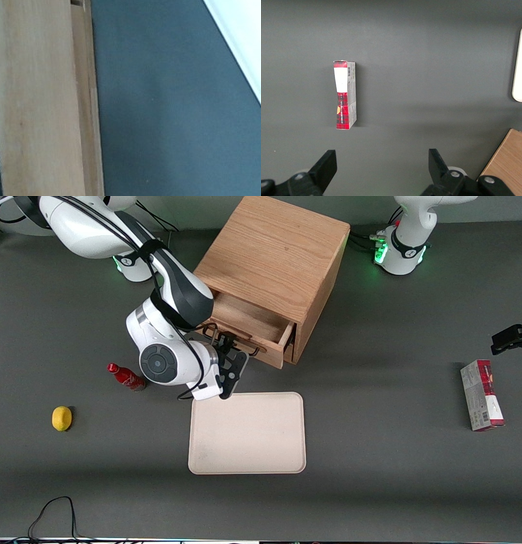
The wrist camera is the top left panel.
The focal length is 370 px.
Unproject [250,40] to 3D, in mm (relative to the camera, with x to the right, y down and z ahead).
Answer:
(108, -52, 337)

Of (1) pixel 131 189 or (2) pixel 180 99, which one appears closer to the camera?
(2) pixel 180 99

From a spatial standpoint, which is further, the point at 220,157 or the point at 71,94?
the point at 220,157

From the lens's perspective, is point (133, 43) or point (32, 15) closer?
point (32, 15)

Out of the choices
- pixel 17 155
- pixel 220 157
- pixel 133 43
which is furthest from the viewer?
pixel 133 43

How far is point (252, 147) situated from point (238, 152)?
0.049 ft

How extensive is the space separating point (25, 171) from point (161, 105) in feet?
0.720

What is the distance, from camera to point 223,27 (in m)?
0.346

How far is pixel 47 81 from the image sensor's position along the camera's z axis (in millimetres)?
205

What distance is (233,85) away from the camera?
0.349 m

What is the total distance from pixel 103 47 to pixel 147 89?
2.69 inches

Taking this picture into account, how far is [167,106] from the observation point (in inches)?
15.01

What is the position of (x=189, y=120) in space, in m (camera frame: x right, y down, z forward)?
(0.059, 0.022, 0.372)

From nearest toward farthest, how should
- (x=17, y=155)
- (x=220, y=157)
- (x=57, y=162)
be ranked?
(x=17, y=155), (x=57, y=162), (x=220, y=157)

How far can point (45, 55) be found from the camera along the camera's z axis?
206mm

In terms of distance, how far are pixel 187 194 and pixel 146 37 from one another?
0.168m

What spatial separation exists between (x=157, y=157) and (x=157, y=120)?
1.59 inches

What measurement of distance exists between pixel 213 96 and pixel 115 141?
122 mm

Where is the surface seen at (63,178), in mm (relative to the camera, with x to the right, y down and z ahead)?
(-38, 45, 208)

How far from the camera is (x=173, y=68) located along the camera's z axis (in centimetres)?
37.4

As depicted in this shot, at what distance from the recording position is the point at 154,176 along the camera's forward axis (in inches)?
15.58

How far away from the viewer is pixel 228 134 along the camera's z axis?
1.165 ft

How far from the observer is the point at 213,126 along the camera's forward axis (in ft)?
1.186
